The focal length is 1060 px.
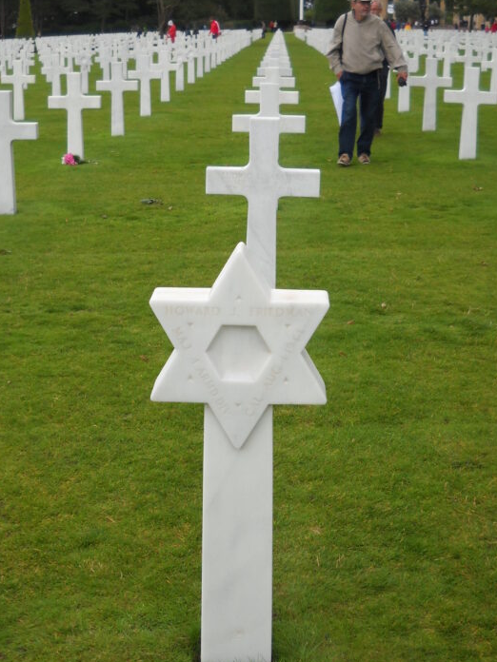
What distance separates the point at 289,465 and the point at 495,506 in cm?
84

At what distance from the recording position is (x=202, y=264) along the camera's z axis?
7.43 metres

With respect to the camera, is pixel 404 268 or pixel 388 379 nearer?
pixel 388 379

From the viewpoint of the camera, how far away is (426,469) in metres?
4.33

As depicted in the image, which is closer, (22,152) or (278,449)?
(278,449)

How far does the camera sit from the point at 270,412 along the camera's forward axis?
2.77 meters

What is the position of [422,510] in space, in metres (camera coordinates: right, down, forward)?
(0.66, 0.68, 3.99)

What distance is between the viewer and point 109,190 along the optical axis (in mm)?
10492

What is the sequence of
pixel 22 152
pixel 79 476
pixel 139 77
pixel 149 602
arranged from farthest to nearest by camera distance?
1. pixel 139 77
2. pixel 22 152
3. pixel 79 476
4. pixel 149 602

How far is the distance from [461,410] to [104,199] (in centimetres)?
587

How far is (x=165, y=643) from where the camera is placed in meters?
3.14

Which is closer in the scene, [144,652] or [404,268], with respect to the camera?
[144,652]

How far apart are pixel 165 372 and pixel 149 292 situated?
4.11 meters

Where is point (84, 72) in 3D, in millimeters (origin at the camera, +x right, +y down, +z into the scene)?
(-3348, -5266, 21625)

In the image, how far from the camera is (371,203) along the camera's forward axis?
9710 millimetres

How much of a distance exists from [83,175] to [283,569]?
8.38 metres

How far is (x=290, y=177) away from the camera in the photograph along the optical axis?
19.5 feet

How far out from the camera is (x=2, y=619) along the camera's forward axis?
328 centimetres

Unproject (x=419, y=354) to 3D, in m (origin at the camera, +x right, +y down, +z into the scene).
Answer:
(0.92, 0.13, 5.71)

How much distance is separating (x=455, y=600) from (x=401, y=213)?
20.4 ft

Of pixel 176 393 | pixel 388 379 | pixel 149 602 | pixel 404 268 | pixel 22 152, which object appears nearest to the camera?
pixel 176 393

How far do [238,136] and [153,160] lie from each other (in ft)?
7.26

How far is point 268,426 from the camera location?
279 centimetres
